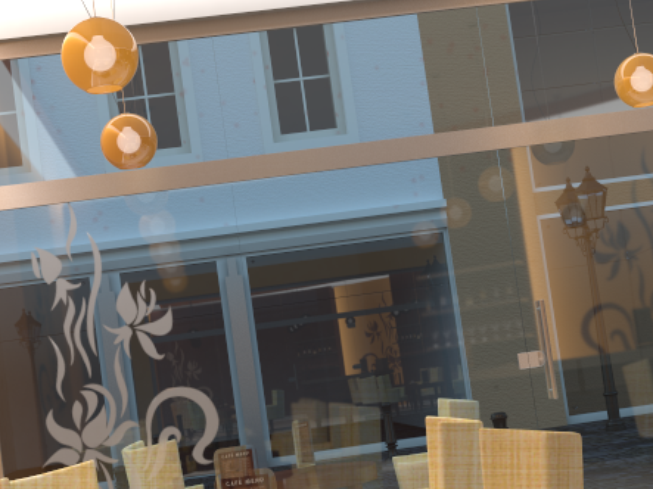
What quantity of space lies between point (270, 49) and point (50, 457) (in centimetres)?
277

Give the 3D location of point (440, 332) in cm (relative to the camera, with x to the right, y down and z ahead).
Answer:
(68, 53, 788)

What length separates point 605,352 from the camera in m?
7.96

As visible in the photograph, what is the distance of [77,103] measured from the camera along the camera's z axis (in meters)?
7.84

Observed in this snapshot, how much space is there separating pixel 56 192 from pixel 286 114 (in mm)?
1454

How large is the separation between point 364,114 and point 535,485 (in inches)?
150

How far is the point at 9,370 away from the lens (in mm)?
7633

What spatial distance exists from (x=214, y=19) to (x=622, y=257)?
288 cm

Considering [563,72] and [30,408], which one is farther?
[563,72]

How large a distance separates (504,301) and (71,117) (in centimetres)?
283

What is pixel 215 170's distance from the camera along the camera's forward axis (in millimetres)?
7857

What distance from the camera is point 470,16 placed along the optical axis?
26.6 feet

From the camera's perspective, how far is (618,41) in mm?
8177

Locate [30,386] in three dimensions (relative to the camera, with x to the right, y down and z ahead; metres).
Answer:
(-1.74, 0.84, 7.63)

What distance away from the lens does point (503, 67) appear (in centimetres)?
809

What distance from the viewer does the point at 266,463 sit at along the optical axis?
7.70 meters

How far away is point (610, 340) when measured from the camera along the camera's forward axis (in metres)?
7.96

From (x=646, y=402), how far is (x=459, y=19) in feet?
8.56

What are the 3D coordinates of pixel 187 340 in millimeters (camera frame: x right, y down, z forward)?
(-823, 574, 7740)
